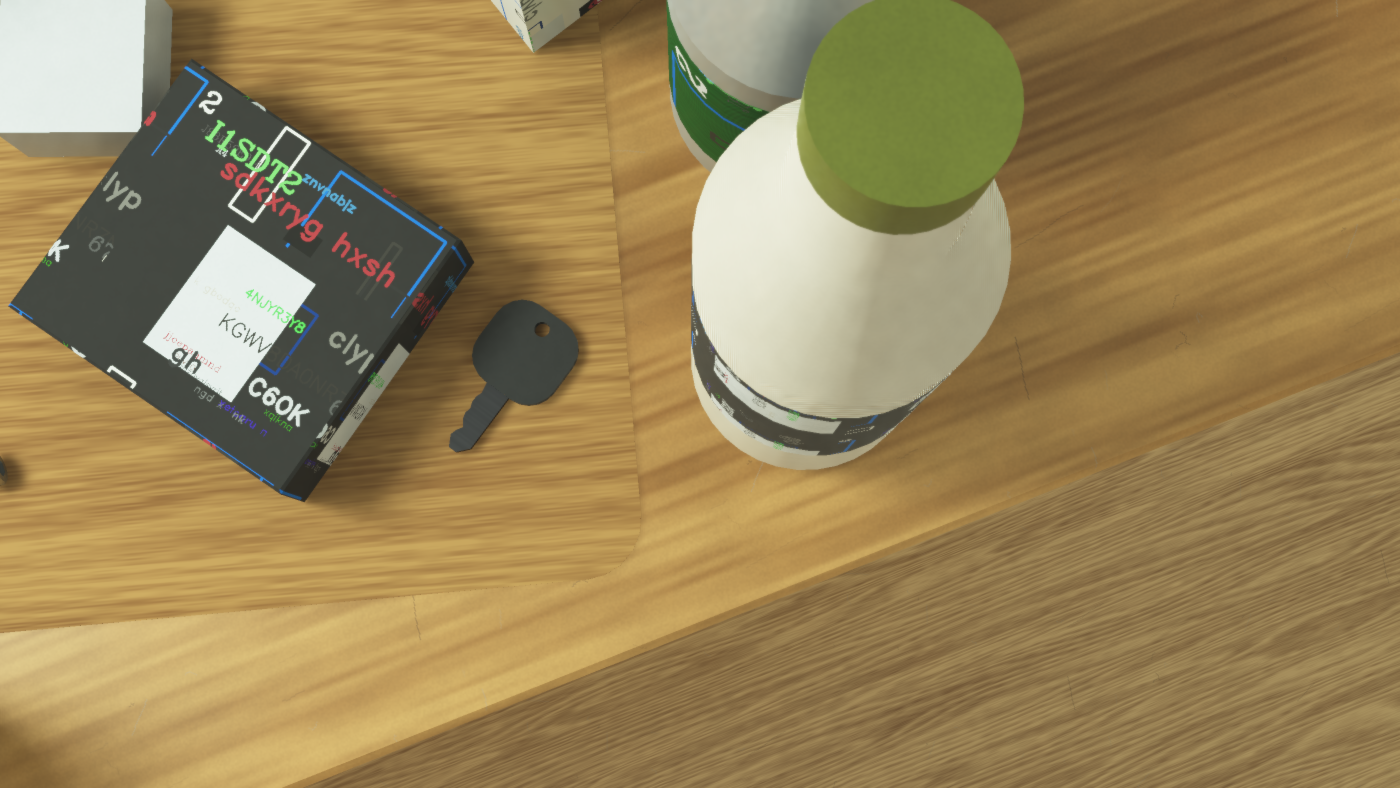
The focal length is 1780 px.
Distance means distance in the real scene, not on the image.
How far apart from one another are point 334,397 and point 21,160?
0.384 ft

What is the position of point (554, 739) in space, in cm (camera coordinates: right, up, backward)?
(-10.6, -25.3, -130.3)

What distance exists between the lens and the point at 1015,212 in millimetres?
477

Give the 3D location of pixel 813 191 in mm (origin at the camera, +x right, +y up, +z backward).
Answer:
(17, 30, -262)

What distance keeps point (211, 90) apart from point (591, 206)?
0.333 feet

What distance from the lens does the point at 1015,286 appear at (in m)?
0.47

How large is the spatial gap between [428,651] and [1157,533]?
37.73 inches

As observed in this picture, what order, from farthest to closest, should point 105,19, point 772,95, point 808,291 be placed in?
point 105,19 → point 772,95 → point 808,291

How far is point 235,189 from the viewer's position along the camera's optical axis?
1.464 ft

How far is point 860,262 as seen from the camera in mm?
278

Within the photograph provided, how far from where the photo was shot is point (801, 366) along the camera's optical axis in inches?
12.66

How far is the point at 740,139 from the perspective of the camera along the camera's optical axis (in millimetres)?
333

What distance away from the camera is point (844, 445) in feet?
1.34

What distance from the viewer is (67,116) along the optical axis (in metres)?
0.45

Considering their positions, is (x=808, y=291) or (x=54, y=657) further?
(x=54, y=657)

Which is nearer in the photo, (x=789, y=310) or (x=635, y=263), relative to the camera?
(x=789, y=310)

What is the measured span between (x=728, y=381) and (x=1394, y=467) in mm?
1092
